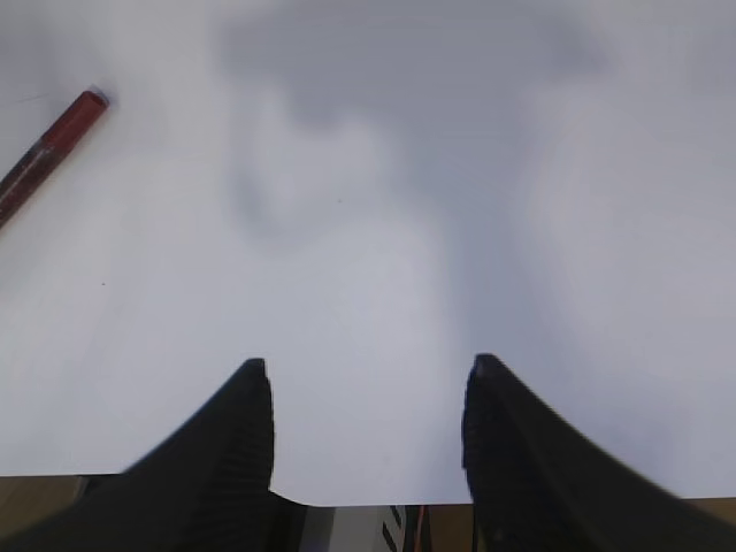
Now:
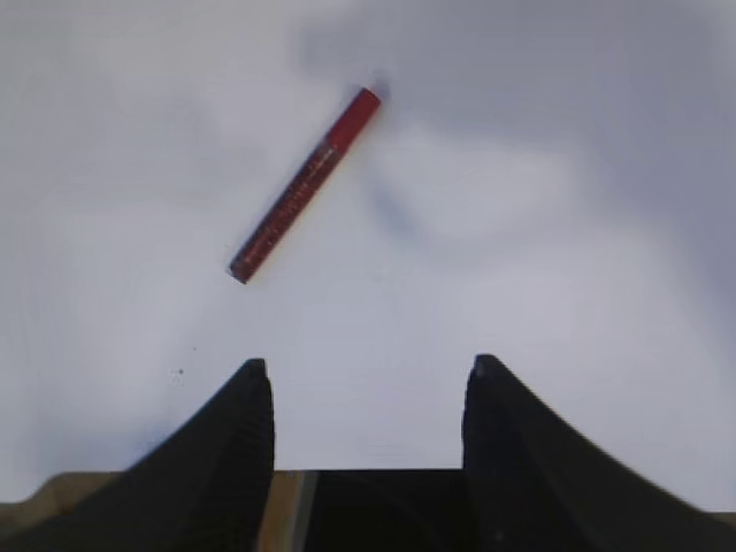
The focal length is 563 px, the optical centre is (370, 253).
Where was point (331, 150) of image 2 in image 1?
[45, 150]
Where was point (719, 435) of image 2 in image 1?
[413, 441]
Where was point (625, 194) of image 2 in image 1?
[340, 223]
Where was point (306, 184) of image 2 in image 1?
[19, 184]
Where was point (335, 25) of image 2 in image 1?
[58, 18]
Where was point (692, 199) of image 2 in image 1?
[395, 232]
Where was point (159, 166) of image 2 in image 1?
out of view
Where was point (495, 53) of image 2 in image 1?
[223, 73]
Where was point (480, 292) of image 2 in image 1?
[208, 306]
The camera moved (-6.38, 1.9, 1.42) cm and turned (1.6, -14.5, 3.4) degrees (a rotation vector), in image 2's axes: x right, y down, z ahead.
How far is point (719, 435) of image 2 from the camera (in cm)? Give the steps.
In image 1: (413, 441)
Lens distortion: small
Without the rotation = (413, 441) rotated by (-1.6, 14.5, -3.4) degrees = (576, 462)
Shift in x = 576 - 719 = -143 px
Pixels from centre = 576 - 370 = 206 px
Depth = (focal length · move right - pixels from centre · move ahead) / shift = (563 · (-6.38) - 206 · 1.42) / (-143) = (-3591.94 - 292.52) / (-143) = -3884.46 / (-143) = 27.2 cm
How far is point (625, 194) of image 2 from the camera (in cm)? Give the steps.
In image 1: (340, 223)
Lens distortion: small
Without the rotation = (340, 223) rotated by (-1.6, 14.5, -3.4) degrees = (483, 236)
Shift in x = 483 - 625 = -142 px
Pixels from centre = 483 - 370 = 113 px
Depth = (focal length · move right - pixels from centre · move ahead) / shift = (563 · (-6.38) - 113 · 1.42) / (-142) = (-3591.94 - 160.46) / (-142) = -3752.4 / (-142) = 26.4 cm
